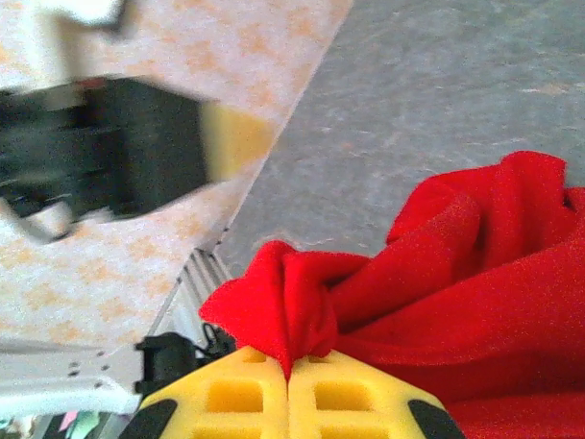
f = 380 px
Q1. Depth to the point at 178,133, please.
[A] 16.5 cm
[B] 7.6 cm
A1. [A]

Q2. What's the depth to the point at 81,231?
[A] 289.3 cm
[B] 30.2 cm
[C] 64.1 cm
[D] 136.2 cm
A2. [C]

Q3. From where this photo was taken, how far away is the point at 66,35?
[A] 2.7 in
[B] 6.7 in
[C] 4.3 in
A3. [B]

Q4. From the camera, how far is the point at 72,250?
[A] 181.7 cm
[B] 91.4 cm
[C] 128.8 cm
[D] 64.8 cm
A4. [D]

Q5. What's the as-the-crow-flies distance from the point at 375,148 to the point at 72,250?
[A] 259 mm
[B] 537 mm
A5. [B]

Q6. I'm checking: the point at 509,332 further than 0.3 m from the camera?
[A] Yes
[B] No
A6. [B]

